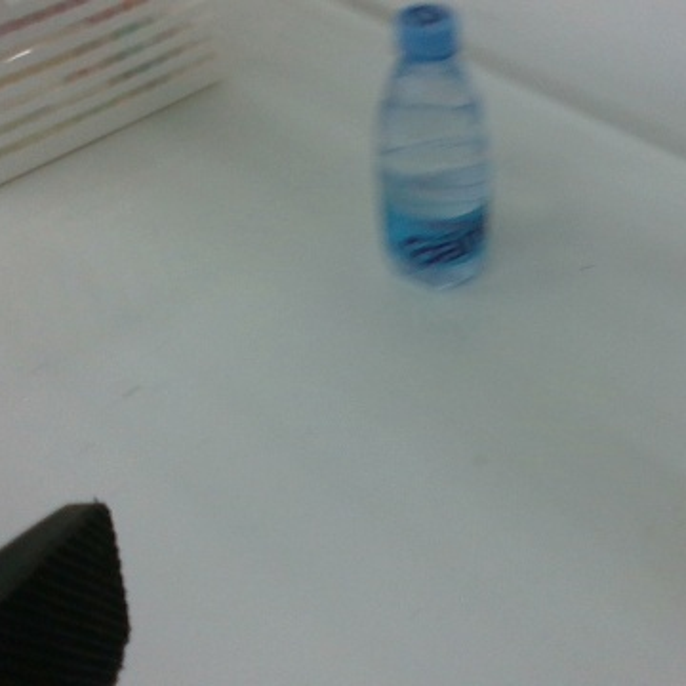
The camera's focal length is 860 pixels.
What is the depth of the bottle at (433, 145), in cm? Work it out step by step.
Actual span ≈ 6.1 cm
Edges: (378, 151), (488, 141)
Span in pixels = √((488 − 378)² + (151 − 141)²) = 110 px
Distance = focal length × actual span ÷ span in pixels = 860 × 6.1 ÷ 110 = 47.7 cm
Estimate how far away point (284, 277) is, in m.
0.535
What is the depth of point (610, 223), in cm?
56.1
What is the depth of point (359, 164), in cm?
61.2
